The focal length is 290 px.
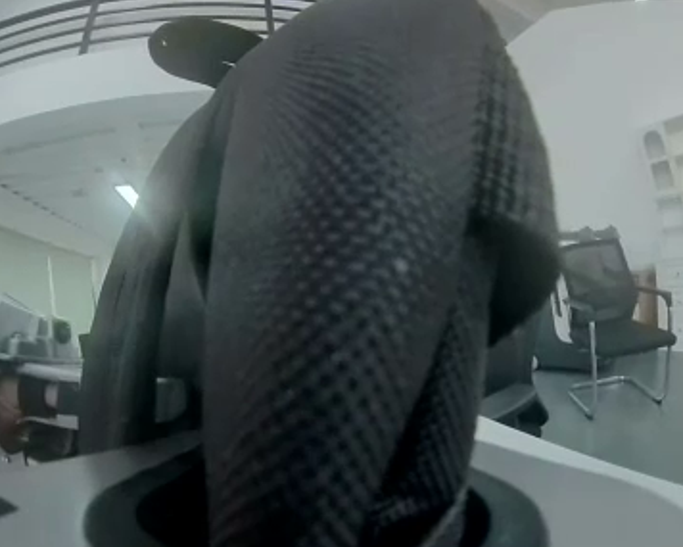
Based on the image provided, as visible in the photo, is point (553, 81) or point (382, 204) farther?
point (553, 81)

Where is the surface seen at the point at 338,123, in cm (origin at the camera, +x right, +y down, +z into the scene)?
(0.0, -3.0, 5.4)

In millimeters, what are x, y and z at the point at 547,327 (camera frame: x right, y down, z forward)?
(1586, 411, 1968)

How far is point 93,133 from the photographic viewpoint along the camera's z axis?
180.7 cm

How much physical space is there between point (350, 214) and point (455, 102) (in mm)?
33

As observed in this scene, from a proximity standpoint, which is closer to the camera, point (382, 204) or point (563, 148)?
point (382, 204)

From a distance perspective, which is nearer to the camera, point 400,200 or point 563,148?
point 400,200

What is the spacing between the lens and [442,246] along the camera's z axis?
0.054 m

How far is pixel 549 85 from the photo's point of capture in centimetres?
238.7

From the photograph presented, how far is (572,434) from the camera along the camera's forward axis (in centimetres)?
117.2

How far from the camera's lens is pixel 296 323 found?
0.050 metres

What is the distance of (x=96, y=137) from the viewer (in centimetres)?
187.7

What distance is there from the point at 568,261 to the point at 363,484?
201.1 cm

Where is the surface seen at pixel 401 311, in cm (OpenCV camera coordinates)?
(1.1, 0.7, 5.1)

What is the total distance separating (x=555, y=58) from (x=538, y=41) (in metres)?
0.325

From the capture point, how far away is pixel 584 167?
7.529 feet

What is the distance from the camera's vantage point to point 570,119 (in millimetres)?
2293

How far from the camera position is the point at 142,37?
1.581 meters

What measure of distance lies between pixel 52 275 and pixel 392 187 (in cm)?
427.7

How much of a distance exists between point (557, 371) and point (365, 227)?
2.647 m
